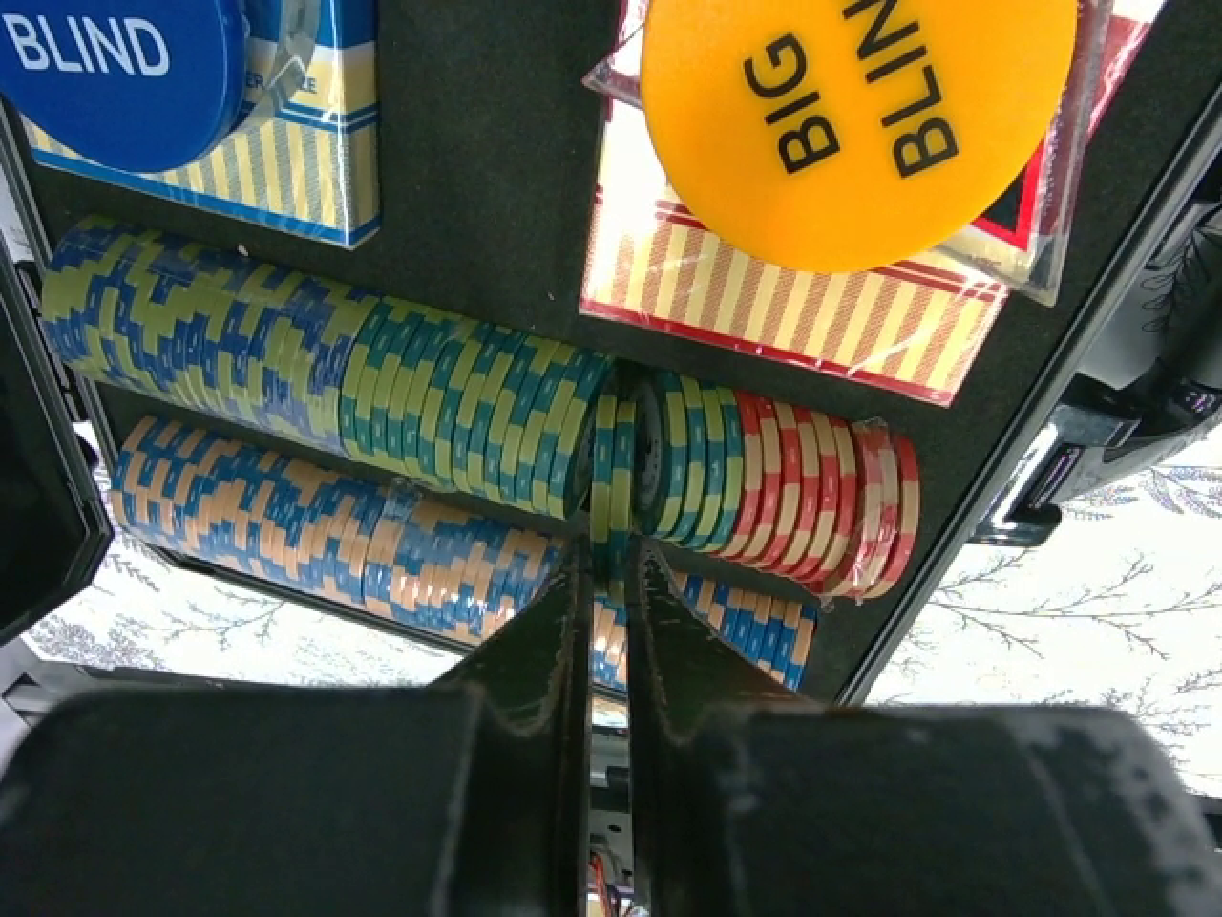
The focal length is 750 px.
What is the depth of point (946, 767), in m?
0.032
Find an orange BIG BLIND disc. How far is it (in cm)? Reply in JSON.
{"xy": [833, 134], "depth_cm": 9.1}
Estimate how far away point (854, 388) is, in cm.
13.3
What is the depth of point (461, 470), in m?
0.147
